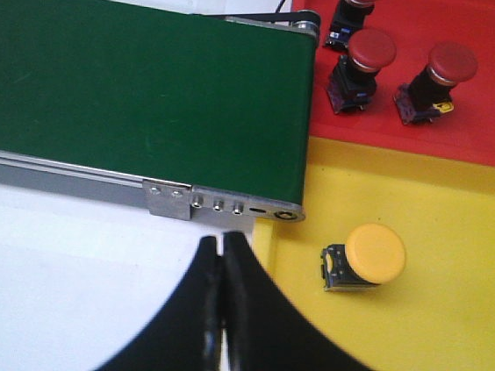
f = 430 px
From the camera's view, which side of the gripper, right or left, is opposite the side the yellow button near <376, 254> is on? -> left
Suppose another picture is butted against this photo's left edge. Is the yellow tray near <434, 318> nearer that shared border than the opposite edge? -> no
